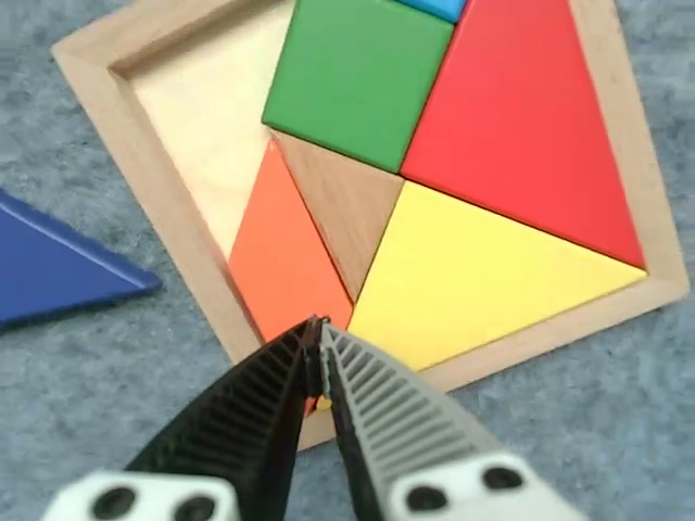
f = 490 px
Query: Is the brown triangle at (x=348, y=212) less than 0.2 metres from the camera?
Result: Yes.
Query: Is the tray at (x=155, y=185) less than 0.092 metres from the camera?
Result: No.
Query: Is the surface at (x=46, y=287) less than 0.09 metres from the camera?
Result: No.
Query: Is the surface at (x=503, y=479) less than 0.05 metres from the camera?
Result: No.
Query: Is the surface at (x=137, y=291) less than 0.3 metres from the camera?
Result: Yes.
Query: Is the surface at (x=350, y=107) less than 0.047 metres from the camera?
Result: No.
